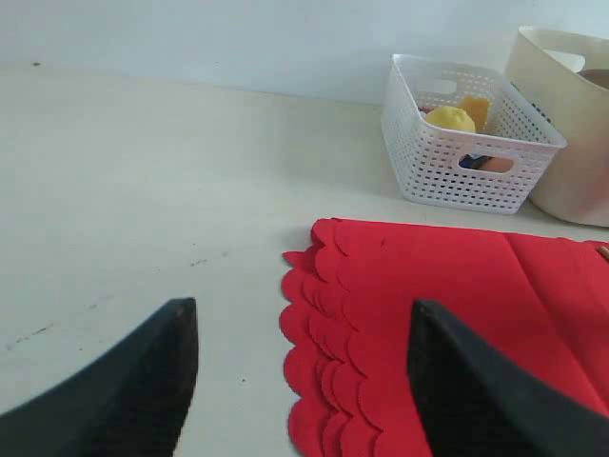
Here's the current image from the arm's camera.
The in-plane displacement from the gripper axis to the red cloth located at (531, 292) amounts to 19.0 centimetres to the right and 13.3 centimetres down.
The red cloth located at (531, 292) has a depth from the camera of 39.5 centimetres.
